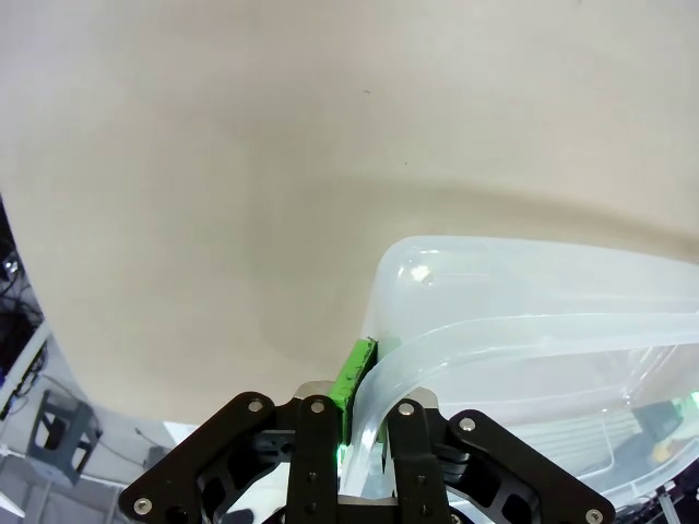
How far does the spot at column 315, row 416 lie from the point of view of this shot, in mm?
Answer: about 106 millimeters
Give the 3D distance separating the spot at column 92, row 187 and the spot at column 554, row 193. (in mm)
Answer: about 261 millimeters
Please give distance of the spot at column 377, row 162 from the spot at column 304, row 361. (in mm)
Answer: about 147 millimeters
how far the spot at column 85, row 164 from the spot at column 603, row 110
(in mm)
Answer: about 285 millimeters
